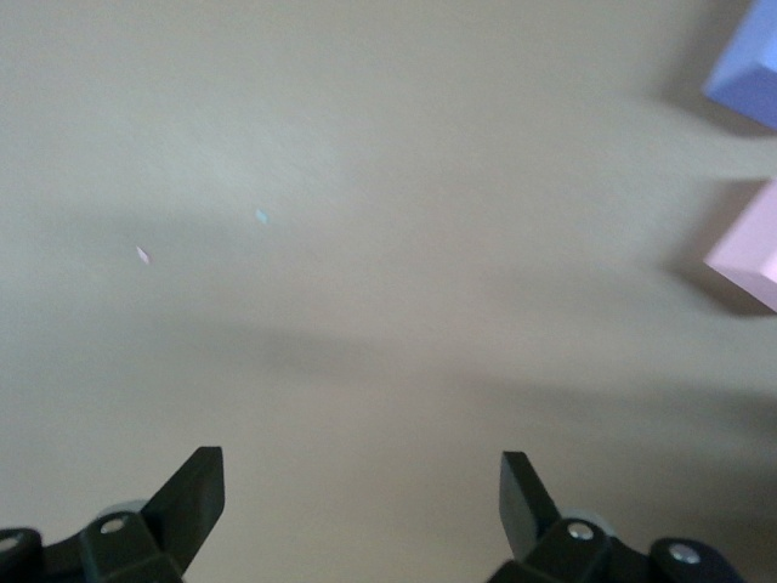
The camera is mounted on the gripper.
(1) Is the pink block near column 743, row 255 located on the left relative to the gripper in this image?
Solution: no
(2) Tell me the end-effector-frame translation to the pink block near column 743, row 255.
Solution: 21.1 cm right / 7.6 cm up / 11.0 cm forward
